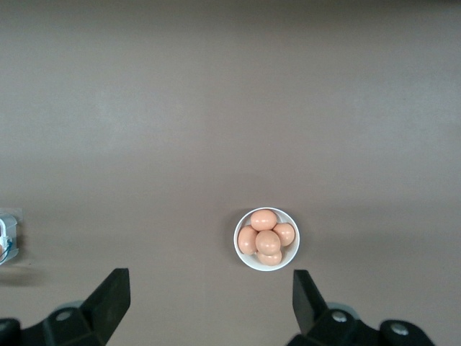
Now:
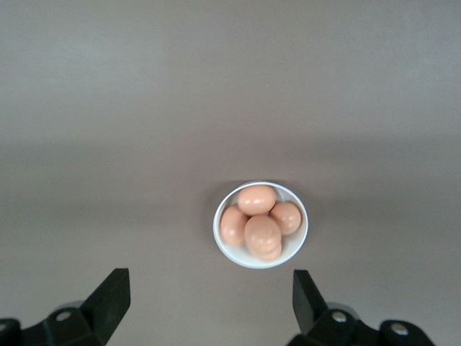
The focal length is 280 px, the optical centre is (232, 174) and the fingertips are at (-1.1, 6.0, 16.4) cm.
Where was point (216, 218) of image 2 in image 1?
[235, 234]
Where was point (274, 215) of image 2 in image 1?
[275, 231]
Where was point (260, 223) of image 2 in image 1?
[266, 235]
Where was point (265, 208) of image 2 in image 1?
[269, 226]
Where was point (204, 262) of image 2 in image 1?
[225, 271]
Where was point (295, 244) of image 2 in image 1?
[291, 253]
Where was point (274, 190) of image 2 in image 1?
[276, 215]
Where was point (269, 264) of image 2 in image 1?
[273, 268]
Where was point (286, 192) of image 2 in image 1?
[284, 215]
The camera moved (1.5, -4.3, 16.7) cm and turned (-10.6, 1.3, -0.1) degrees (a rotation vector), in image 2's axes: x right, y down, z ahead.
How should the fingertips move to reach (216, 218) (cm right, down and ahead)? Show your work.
In image 1: (235, 234)
Lens distortion: small
With the camera's turn undone = (235, 234) rotated by (10.6, -1.3, 0.1) degrees = (229, 181)
Parallax in y = 181 − 218 = -37 px
Pixels from centre = 181 − 174 = 7 px
Depth = (focal length × move down − pixels from centre × move ahead) / parallax = (280 × (-4.3) − 7 × 16.7) / (-37) = (-1204 − 116.9) / (-37) = -1320.9 / (-37) = 35.7 cm
Right of the camera = (x − centre x) × depth / focal length = (216 − 232) × 35.7 / 280 = -2.0 cm
Down from the camera = (y − centre y) × depth / focal length = (218 − 174) × 35.7 / 280 = 5.6 cm
From the fingertips = (right, down, depth) − fingertips = (-2.0, 5.6, 35.7) − (-1.1, 6.0, 16.4) = (-0.9, -0.4, 19.3) cm
Between the fingers? no
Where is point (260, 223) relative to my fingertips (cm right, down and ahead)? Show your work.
In image 1: (266, 235)
Lens distortion: small
With the camera's turn undone = (266, 235) rotated by (10.6, -1.3, 0.1) degrees = (259, 182)
Parallax in y = 182 − 223 = -41 px
Pixels from centre = 182 − 174 = 8 px
Depth = (focal length × move down − pixels from centre × move ahead) / parallax = (280 × (-4.3) − 8 × 16.7) / (-41) = (-1204 − 133.6) / (-41) = -1337.6 / (-41) = 32.6 cm
Right of the camera = (x − centre x) × depth / focal length = (260 − 232) × 32.6 / 280 = 3.3 cm
Down from the camera = (y − centre y) × depth / focal length = (223 − 174) × 32.6 / 280 = 5.7 cm
From the fingertips = (right, down, depth) − fingertips = (3.3, 5.7, 32.6) − (-1.1, 6.0, 16.4) = (4.4, -0.3, 16.2) cm
Between the fingers? no
